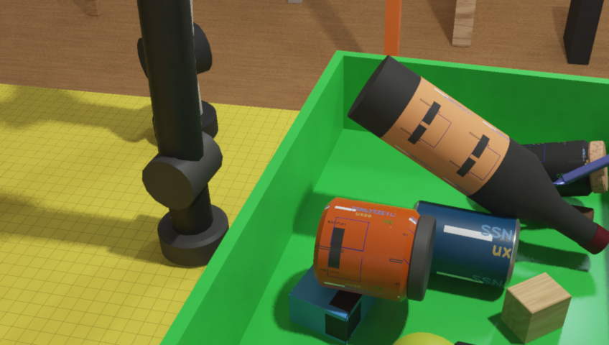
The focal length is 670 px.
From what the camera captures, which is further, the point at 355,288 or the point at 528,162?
the point at 528,162

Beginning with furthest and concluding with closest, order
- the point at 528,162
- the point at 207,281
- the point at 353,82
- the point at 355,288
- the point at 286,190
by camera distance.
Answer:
1. the point at 353,82
2. the point at 286,190
3. the point at 528,162
4. the point at 355,288
5. the point at 207,281

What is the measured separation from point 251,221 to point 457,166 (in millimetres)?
212

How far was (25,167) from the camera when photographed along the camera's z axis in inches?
36.49

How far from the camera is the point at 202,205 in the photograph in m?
0.732

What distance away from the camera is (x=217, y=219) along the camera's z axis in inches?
30.20

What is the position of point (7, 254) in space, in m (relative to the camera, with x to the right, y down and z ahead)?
(-0.347, 0.096, 0.782)

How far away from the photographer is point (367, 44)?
2776 millimetres

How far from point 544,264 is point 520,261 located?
25mm

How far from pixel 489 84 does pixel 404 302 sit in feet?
1.086

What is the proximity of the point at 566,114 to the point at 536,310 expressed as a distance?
1.090ft

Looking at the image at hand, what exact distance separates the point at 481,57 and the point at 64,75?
65.07 inches

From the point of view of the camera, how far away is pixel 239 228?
2.040 ft

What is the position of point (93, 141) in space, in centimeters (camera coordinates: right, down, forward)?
(-30.7, -4.4, 97.3)

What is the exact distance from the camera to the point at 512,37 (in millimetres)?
2792

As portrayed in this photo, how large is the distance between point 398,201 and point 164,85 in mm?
342

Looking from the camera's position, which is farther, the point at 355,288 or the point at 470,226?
the point at 470,226

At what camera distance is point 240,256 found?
626mm

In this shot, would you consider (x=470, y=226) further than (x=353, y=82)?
No

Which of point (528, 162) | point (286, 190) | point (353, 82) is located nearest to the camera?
point (528, 162)

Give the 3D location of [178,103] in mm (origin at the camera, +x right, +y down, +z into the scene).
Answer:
(-122, -67, 646)

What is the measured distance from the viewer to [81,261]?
0.769 m

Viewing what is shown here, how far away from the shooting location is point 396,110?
25.89 inches
